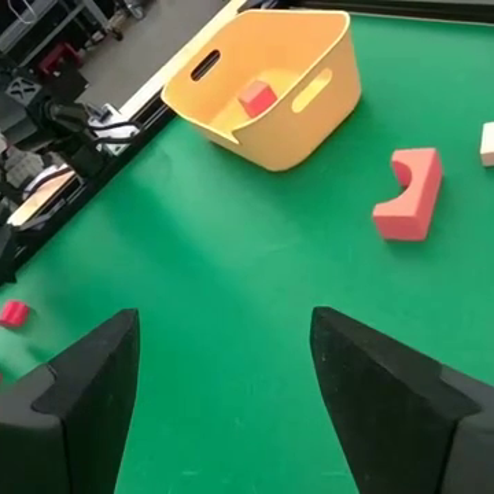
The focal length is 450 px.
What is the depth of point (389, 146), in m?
0.38
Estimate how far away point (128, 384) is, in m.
0.09
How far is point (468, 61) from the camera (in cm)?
37.7
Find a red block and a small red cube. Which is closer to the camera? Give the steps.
Red block: at (402, 214), depth ≈ 29.7 cm
Small red cube: at (15, 310), depth ≈ 56.2 cm
Depths: 29.7 < 56.2
Closer: red block
